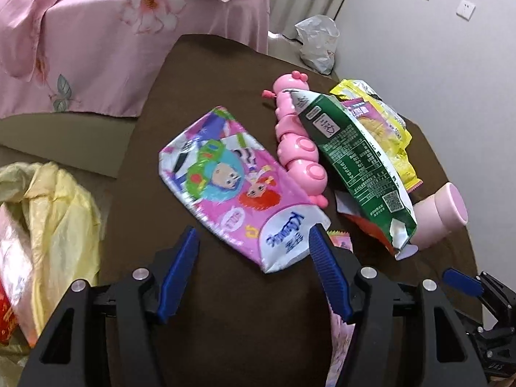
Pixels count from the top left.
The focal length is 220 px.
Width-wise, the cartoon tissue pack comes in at 6cm.
